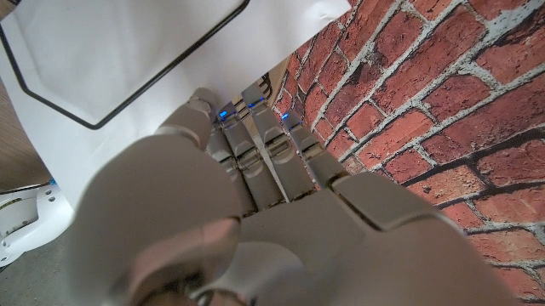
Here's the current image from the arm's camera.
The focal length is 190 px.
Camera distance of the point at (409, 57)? 0.357 metres
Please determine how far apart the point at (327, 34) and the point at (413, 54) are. 0.203 metres
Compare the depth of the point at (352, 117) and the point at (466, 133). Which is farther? the point at (352, 117)
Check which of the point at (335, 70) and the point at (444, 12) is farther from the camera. the point at (335, 70)
